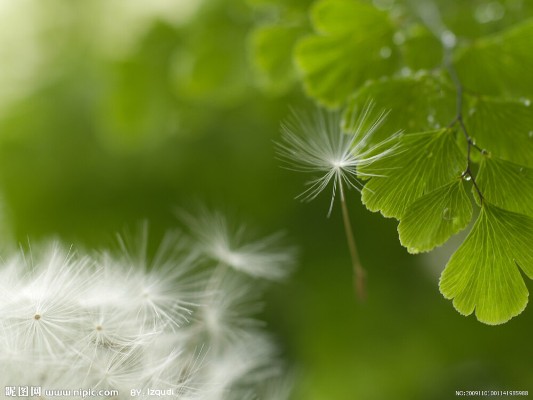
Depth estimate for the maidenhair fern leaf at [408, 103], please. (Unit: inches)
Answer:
Roughly 2.1 inches
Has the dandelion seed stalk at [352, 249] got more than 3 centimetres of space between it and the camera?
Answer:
Yes
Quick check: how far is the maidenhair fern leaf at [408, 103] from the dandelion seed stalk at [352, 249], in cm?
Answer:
Roughly 1.4 centimetres
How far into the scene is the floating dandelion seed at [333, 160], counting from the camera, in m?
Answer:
Roughly 0.051 metres
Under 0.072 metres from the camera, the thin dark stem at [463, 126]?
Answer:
Yes
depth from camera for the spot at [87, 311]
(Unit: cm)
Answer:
Roughly 5.7 centimetres
